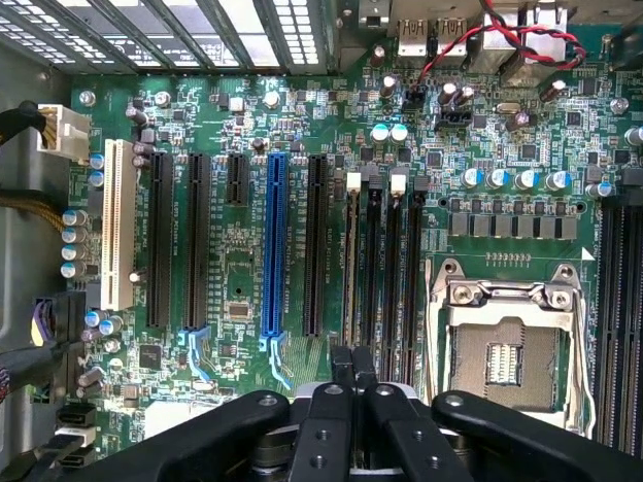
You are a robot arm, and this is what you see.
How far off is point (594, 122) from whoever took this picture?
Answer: 19.7 centimeters.
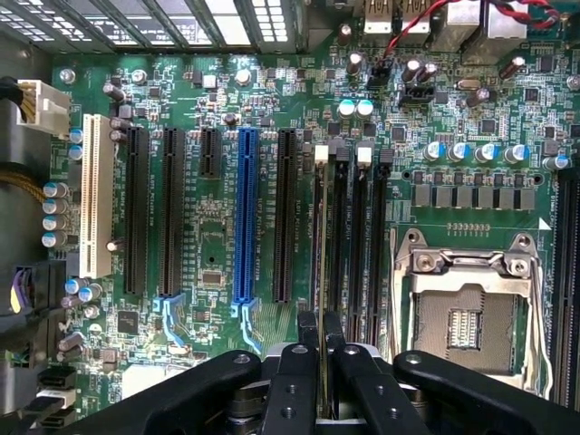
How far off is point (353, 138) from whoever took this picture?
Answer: 18.8 centimeters.
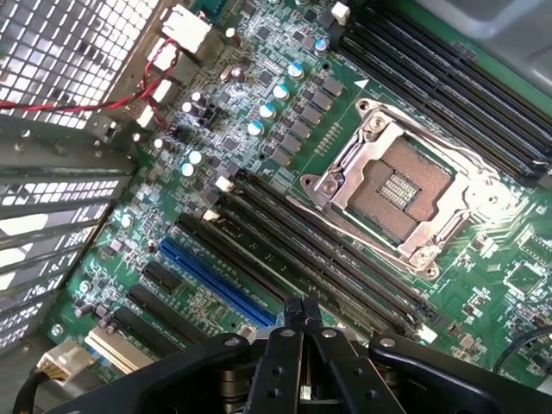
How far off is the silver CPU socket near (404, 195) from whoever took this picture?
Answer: 20.3 centimeters.
